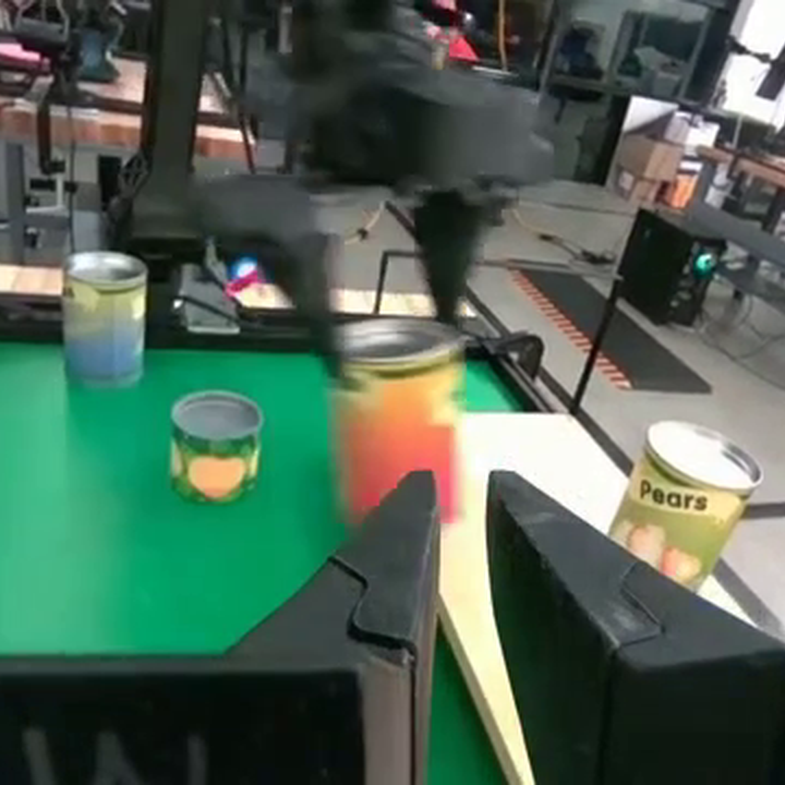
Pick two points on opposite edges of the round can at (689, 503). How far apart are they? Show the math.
Real size ≈ 6.1 cm
Endpoints: (633, 473), (733, 526)
Size in the image = sqrt((733 - 633)^2 + (526 - 473)^2) = 113 px
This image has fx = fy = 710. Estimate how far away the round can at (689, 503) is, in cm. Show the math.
Depth = focal length * real size / size in the image = 710 * 6.1 / 113 = 38.3 cm
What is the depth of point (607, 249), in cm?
460.7
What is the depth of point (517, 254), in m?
4.23
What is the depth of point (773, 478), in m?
2.45
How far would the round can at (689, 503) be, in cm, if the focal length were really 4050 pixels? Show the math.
Depth = focal length * real size / size in the image = 4050 * 6.1 / 113 = 218.6 cm
